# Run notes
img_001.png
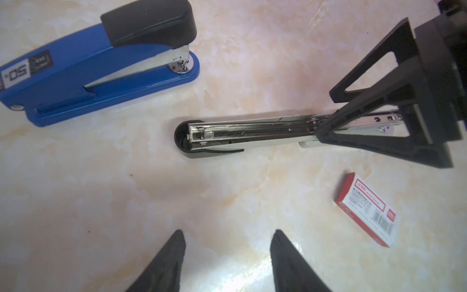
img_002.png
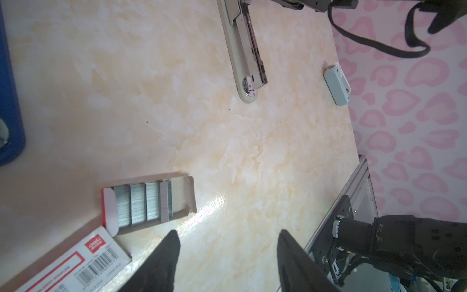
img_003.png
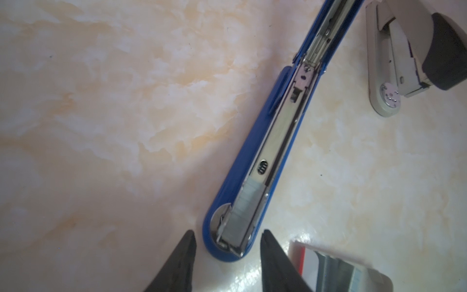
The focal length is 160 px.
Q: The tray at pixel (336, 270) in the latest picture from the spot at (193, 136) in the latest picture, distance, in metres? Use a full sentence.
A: Measured in 3D, the distance from the tray at pixel (336, 270) in the latest picture to the spot at (193, 136) in the latest picture is 0.150m.
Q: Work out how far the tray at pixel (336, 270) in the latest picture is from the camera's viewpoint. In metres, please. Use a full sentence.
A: The range from the camera to the tray at pixel (336, 270) in the latest picture is 0.129m.
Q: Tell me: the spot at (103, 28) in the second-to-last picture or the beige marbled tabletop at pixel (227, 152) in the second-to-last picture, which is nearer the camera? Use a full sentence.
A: Measured from the camera, the closer of the spot at (103, 28) in the second-to-last picture and the beige marbled tabletop at pixel (227, 152) in the second-to-last picture is the spot at (103, 28) in the second-to-last picture.
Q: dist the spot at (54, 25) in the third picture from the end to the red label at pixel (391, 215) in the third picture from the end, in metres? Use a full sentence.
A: The distance separating the spot at (54, 25) in the third picture from the end and the red label at pixel (391, 215) in the third picture from the end is roughly 0.404m.
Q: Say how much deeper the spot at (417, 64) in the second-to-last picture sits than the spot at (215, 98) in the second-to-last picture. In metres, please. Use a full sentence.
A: From the viewpoint, the spot at (417, 64) in the second-to-last picture is farther than the spot at (215, 98) in the second-to-last picture by approximately 0.203m.
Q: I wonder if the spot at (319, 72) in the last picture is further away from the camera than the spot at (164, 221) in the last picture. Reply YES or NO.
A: YES
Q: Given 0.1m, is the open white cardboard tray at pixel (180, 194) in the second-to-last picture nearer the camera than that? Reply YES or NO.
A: NO
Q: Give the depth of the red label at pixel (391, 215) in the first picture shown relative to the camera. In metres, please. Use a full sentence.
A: Relative to the camera, the red label at pixel (391, 215) in the first picture shown sits at a depth of 0.185m.
